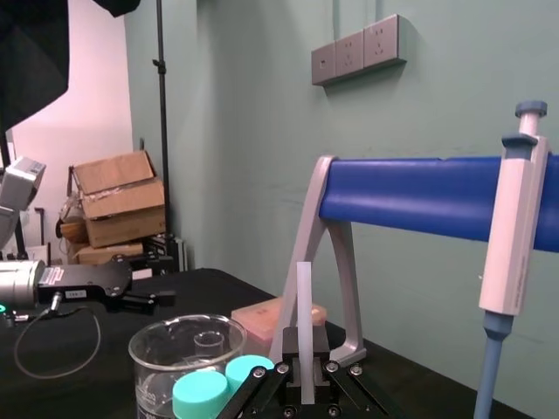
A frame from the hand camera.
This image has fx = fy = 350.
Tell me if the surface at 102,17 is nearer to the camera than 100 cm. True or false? false
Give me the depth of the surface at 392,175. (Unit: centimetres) 32.8
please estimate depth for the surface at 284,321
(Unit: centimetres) 38.3
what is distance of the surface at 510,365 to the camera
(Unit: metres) 0.610
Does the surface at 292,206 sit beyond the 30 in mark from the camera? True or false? true
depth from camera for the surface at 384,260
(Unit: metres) 0.812
